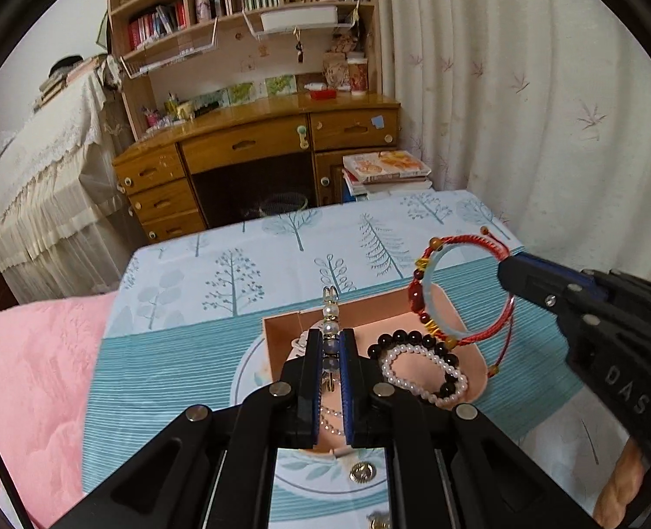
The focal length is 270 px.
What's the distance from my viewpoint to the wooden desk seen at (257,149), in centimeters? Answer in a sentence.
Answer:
The wooden desk seen at (257,149) lies at roughly 90.6 centimeters from the camera.
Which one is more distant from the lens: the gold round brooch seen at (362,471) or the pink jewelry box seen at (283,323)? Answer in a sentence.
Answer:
Of the pair the gold round brooch seen at (362,471) and the pink jewelry box seen at (283,323), the one farther out is the pink jewelry box.
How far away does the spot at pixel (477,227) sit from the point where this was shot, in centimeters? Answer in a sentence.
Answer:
The distance between the lens and the spot at pixel (477,227) is 38.5 centimeters.
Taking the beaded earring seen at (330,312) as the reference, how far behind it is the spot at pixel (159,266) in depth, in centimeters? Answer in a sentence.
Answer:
The additional distance from the camera to the spot at pixel (159,266), beyond the beaded earring seen at (330,312), is 24.8 centimeters.
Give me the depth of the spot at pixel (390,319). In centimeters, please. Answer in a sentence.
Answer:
Seen from the camera, the spot at pixel (390,319) lies at a depth of 27.9 centimeters.
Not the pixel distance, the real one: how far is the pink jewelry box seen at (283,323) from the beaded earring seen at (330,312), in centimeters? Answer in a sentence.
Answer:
The pink jewelry box seen at (283,323) and the beaded earring seen at (330,312) are 12.4 centimeters apart.
